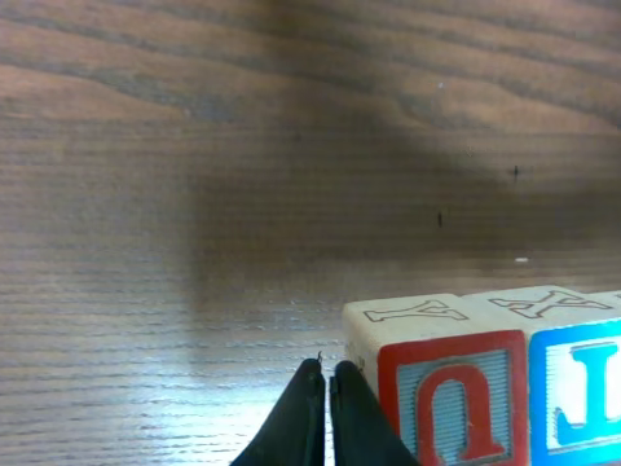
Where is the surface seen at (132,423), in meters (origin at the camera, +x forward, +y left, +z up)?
(0.144, 0.060, -0.065)

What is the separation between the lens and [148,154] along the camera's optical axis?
0.488 feet

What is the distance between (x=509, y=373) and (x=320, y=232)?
89 millimetres

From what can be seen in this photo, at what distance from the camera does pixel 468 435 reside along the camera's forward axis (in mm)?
77

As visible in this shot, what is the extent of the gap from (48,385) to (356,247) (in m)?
0.114

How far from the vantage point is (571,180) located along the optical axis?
0.167m

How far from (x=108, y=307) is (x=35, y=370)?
30 mm

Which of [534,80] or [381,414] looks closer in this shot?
[381,414]

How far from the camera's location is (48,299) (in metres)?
0.143

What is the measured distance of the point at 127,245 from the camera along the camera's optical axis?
14.6 centimetres

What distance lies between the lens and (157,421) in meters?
0.145

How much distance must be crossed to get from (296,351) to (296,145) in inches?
2.94

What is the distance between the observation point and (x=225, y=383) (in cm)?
14.8

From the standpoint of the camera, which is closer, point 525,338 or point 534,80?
point 525,338

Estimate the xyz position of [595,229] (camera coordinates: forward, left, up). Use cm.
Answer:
(16.8, -11.9, 0.1)

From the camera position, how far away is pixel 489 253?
16.2cm

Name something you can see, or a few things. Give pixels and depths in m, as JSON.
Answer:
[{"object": "blue block", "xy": [593, 390], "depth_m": 0.079}]

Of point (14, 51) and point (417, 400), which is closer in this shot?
point (417, 400)
